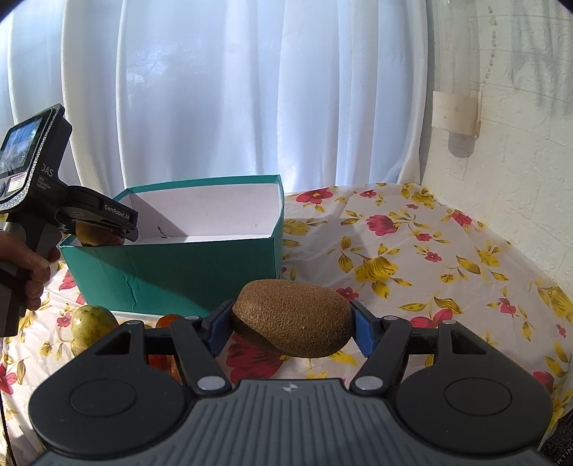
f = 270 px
Which sits further from the lens, the flowered tablecloth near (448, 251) or the brown kiwi? Format: JSON
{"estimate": "flowered tablecloth"}

What length does the brown kiwi have (inches)? Format: JSON
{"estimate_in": 2.2}

